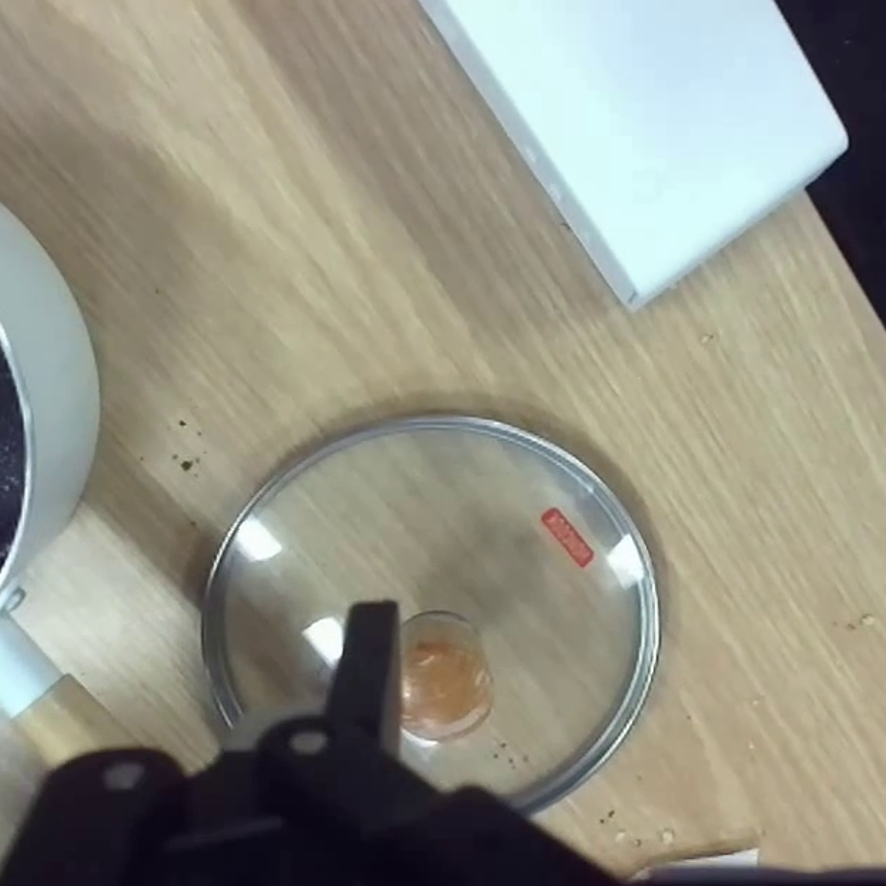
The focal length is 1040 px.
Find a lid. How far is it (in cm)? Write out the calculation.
Location: (443, 515)
Edge pixels: (229, 533), (654, 659)
Size in pixels = sqrt((654 - 229)^2 + (659 - 533)^2) = 443 px
True size ≈ 16.9 cm
Distance from the camera = focal length * true size / size in pixels = 1040 * 16.9 / 443 = 39.7 cm
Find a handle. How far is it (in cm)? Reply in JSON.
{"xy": [51, 706], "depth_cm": 30.9}
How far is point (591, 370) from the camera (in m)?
0.375
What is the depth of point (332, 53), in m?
0.335
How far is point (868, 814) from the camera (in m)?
0.443
